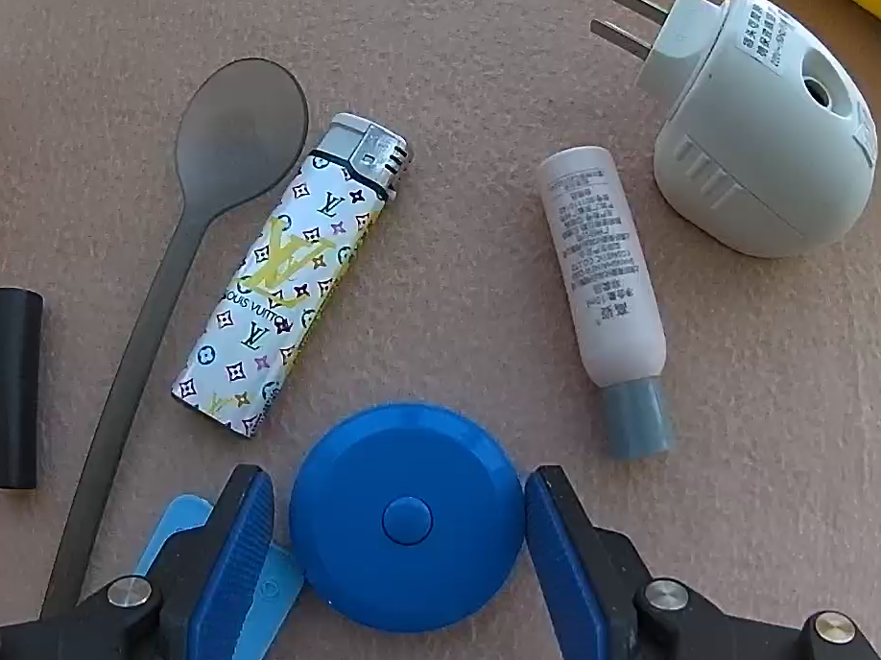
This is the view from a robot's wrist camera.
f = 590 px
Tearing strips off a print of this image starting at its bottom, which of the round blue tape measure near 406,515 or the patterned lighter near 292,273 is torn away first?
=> the round blue tape measure
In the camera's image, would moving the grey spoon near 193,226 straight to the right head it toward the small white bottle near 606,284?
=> yes
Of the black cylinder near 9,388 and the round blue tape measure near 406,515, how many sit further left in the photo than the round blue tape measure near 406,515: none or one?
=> one
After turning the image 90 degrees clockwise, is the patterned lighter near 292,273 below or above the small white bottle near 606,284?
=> above
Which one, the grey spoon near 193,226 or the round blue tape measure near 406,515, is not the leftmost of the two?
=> the round blue tape measure
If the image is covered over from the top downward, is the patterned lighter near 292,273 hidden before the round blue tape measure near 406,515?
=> yes
